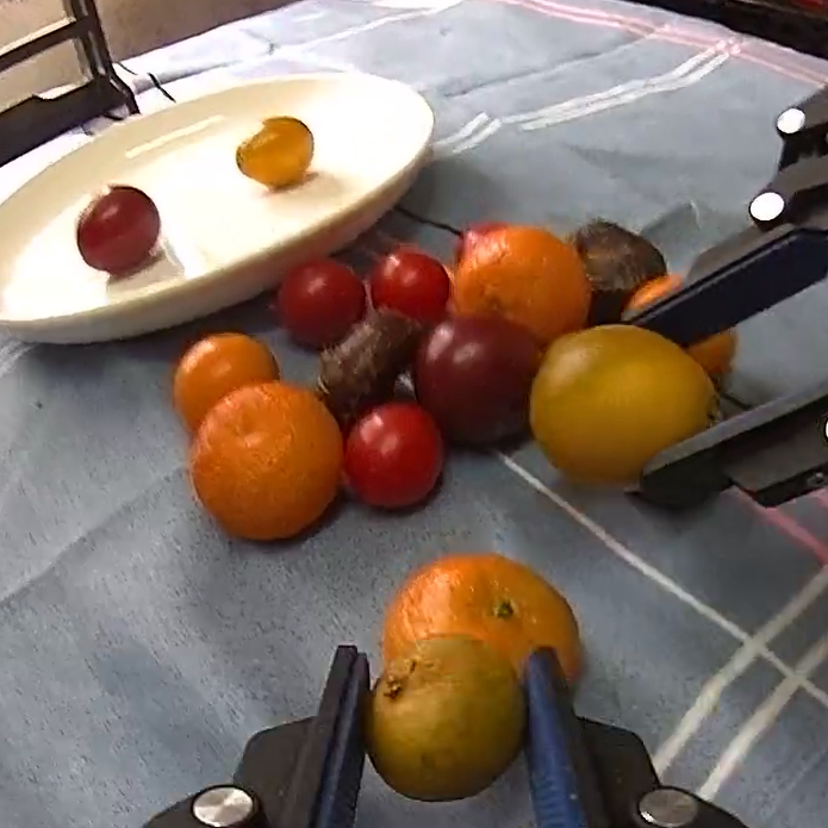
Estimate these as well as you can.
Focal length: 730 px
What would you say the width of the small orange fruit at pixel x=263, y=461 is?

42 mm

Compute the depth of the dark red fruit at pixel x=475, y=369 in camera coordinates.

203 mm

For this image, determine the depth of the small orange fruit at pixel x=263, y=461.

190 mm

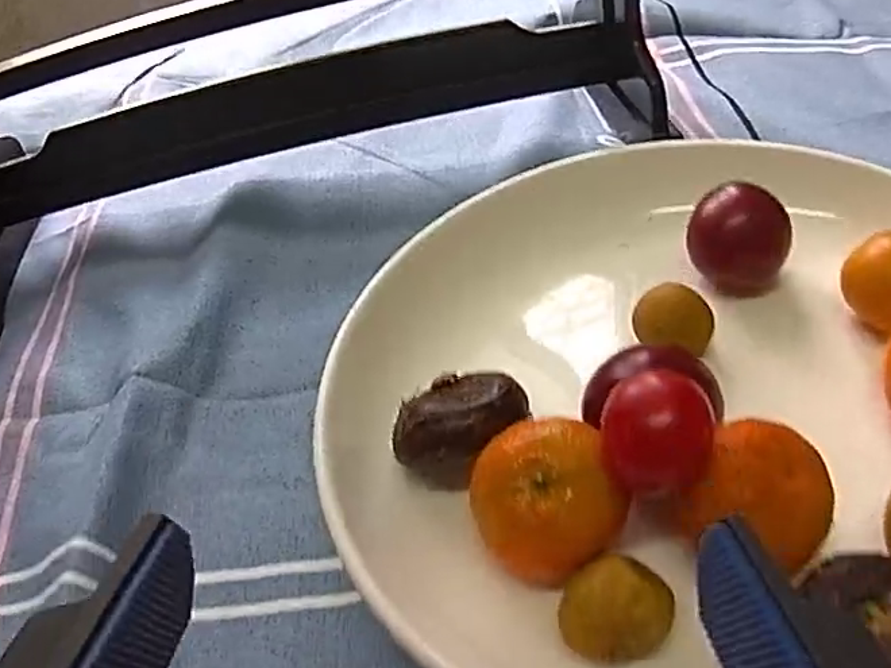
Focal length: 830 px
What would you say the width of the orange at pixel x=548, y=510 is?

35 mm

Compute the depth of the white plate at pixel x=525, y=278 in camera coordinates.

310 mm

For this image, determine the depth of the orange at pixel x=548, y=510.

201 mm

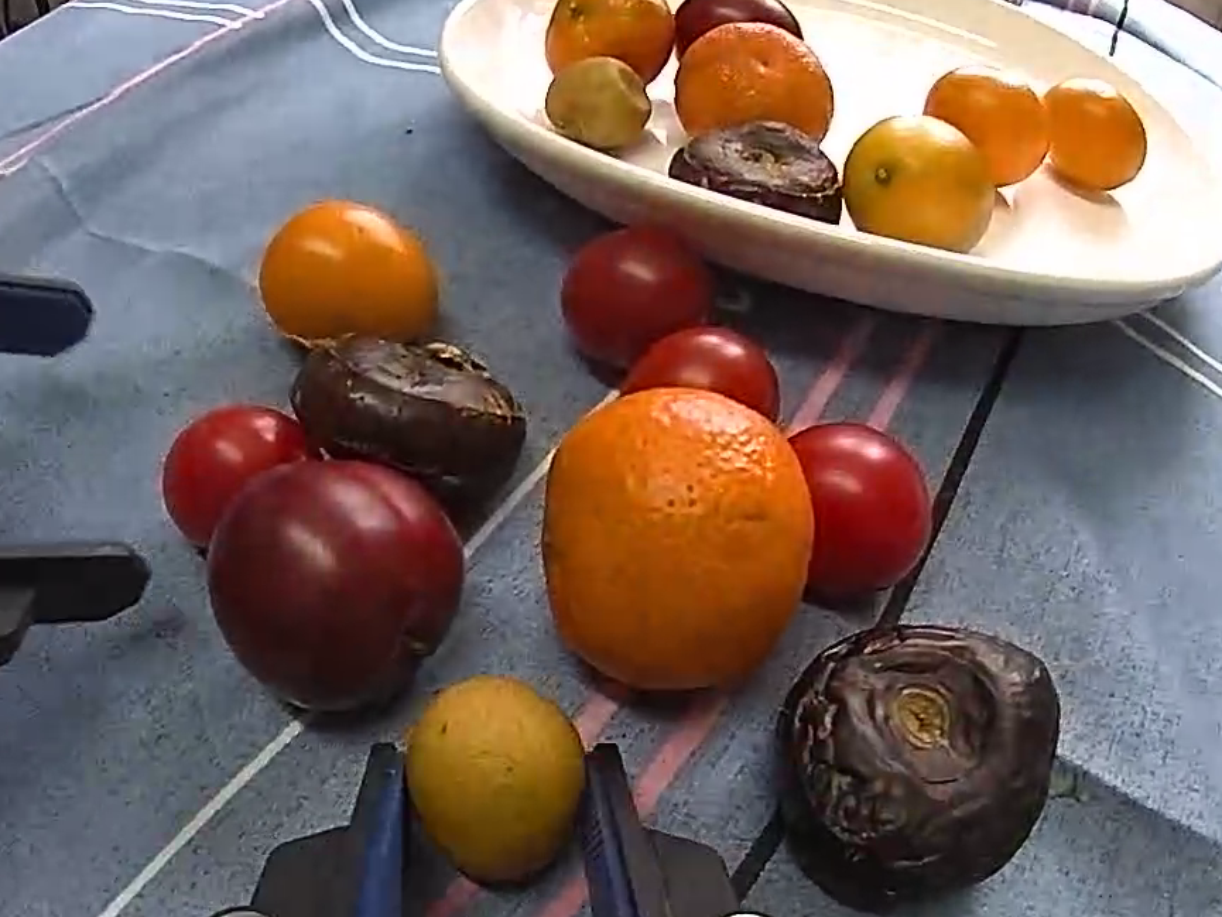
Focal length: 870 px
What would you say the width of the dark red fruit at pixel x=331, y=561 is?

37 mm

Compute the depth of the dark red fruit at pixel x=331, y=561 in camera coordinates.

119 mm

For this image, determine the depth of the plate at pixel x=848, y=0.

285 mm

